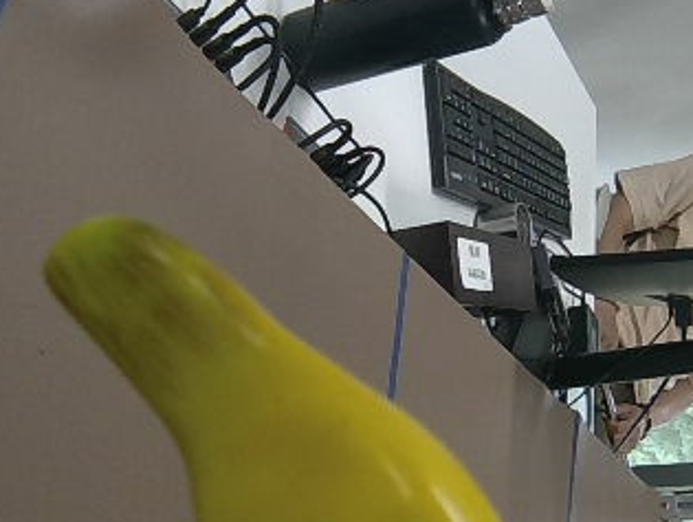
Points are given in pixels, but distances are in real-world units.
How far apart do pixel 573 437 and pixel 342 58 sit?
1.611 ft

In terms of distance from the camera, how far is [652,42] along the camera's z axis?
97.28 inches

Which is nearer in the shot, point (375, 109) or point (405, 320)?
point (405, 320)

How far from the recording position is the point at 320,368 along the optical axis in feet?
0.507

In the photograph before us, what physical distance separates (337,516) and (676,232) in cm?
218.0

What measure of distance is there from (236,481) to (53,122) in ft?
1.271

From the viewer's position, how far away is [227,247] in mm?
604

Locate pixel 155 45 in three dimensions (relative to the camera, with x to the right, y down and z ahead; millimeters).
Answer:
(-104, -117, 576)

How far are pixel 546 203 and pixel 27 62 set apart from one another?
1.007m

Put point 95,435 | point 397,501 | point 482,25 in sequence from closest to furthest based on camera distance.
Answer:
point 397,501
point 95,435
point 482,25

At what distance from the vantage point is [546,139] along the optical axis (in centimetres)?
145.1

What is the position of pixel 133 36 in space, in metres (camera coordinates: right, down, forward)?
(-0.113, -0.119, 0.560)

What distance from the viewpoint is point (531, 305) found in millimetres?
1148

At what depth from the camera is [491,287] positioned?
105.2cm

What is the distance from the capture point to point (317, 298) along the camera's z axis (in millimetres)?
683

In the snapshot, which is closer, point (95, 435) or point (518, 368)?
point (95, 435)

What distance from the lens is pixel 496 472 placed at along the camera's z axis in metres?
0.903

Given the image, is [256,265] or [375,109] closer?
[256,265]

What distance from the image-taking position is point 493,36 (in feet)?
2.737

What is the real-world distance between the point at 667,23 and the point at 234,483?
2457 millimetres

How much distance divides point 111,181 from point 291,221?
16.6 cm

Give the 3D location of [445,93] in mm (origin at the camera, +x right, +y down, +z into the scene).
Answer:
(111, -186, 1156)

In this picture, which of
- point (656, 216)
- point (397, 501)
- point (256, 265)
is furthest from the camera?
point (656, 216)
